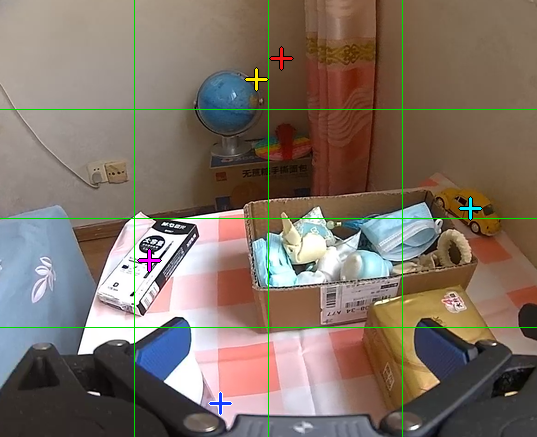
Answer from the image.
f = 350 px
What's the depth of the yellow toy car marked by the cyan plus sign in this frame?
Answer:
The estimated depth of the yellow toy car marked by the cyan plus sign from the camera is 43.8 centimetres.
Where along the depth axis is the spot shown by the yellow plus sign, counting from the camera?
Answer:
Looking through the camera, the spot shown by the yellow plus sign is about 117.7 centimetres away.
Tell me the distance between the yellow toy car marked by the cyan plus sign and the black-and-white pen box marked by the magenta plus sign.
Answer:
A straight line from the yellow toy car marked by the cyan plus sign to the black-and-white pen box marked by the magenta plus sign would be 44.6 centimetres long.
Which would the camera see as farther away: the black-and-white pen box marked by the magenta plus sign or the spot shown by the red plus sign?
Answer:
Seen from the camera, of the black-and-white pen box marked by the magenta plus sign and the spot shown by the red plus sign the further one is the spot shown by the red plus sign.
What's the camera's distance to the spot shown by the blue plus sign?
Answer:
Measured from the camera, the spot shown by the blue plus sign is 27.2 centimetres away.
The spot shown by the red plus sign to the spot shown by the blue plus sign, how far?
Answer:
From the spot shown by the red plus sign to the spot shown by the blue plus sign it is 114.5 centimetres.
